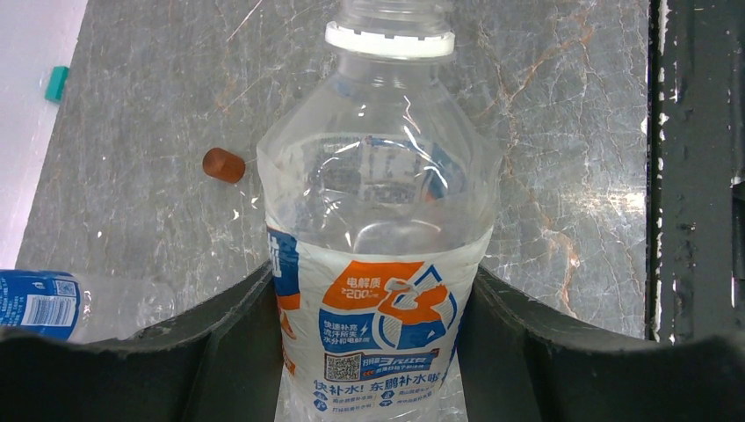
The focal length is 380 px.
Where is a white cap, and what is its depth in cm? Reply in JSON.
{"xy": [399, 47], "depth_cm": 7.9}
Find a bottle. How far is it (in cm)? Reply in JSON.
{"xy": [75, 308], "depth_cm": 29.4}
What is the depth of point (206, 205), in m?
0.398
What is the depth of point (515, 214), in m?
0.287
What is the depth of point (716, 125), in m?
0.253
